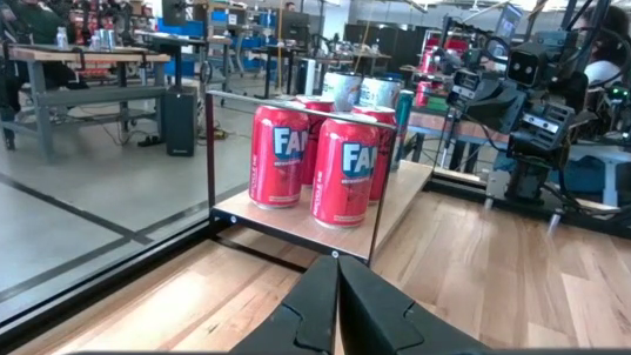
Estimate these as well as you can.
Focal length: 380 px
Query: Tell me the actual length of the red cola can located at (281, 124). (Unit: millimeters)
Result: My estimate is 117 millimeters.
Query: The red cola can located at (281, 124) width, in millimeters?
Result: 61 millimeters
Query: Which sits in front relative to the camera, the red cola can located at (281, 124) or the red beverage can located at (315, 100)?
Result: The nearer one is the red cola can.
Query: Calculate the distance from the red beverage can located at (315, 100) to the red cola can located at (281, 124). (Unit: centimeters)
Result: I'd say 11.0 centimeters.
